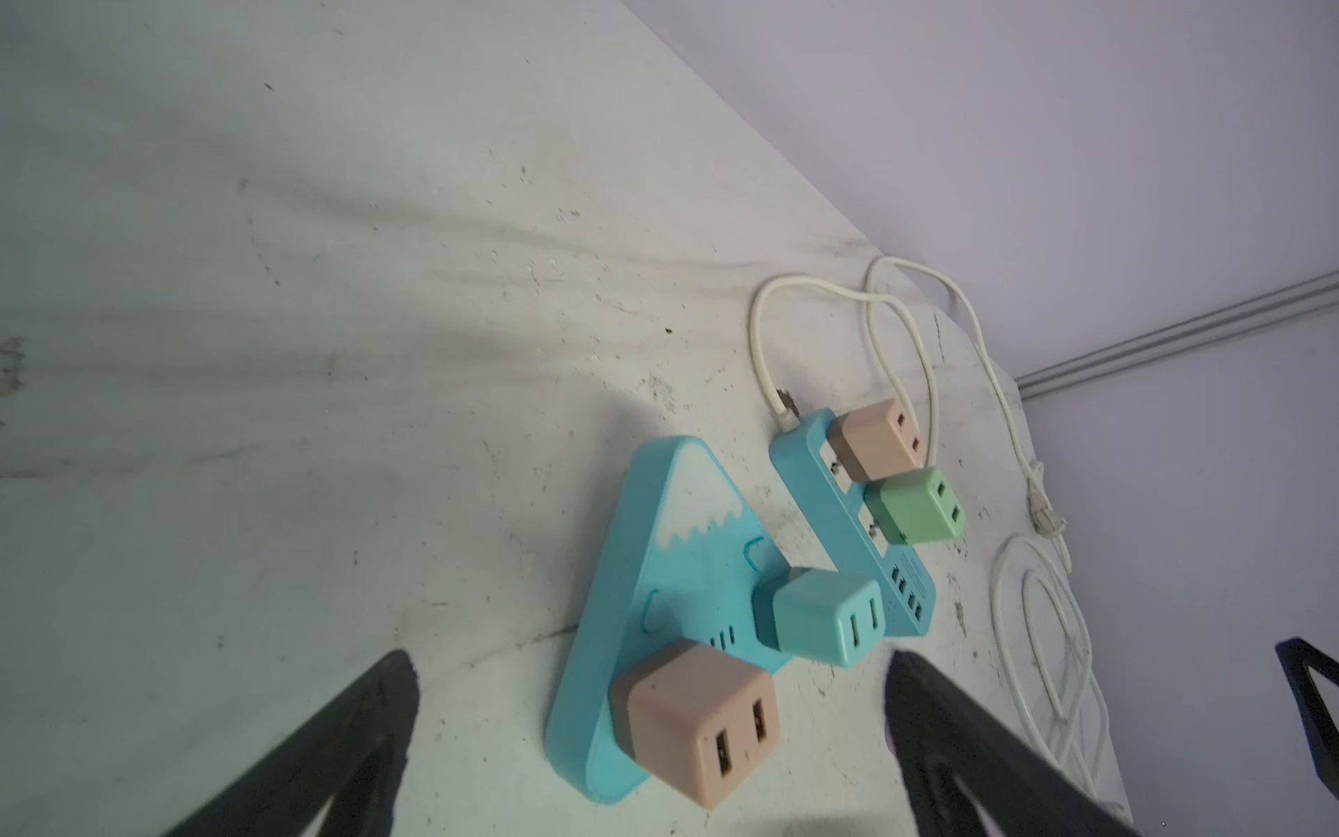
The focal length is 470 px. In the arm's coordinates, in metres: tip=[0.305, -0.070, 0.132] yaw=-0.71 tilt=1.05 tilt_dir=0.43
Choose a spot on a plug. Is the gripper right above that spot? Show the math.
Plug: at (694, 702)
Going straight down, the gripper lands at: (469, 671)
Error right in the picture: about 0.049 m
Error up in the picture: about -0.008 m
Picture right, in the arm's axes = (cos(yaw), sin(yaw)) = (cos(-0.71), sin(-0.71)) = (0.758, -0.652)
Picture up, in the arm's axes = (-sin(yaw), cos(yaw)) = (0.652, 0.758)
Move = error right * picture right + error up * picture up = 0.049 * (0.758, -0.652) + (-0.008) * (0.652, 0.758) = (0.032, -0.038) m
Target = tip + move = (0.305, -0.070) + (0.032, -0.038) = (0.337, -0.108) m
Distance to move = sqrt(0.032^2 + (-0.038)^2) = 0.050 m
Lined up (within 0.02 m)? 0.050 >= 0.02, so no
